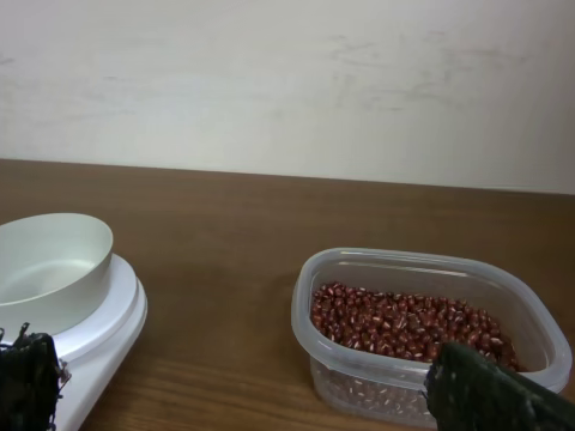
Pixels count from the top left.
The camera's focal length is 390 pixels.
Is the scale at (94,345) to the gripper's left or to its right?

left

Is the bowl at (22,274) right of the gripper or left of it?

left

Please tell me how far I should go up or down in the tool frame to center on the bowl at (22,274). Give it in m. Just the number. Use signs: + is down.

0.114

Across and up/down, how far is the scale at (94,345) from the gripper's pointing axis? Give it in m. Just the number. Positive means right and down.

-0.113, 0.131

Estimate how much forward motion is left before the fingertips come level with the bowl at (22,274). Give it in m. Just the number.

0.209

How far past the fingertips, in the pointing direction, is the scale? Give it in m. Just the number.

0.143

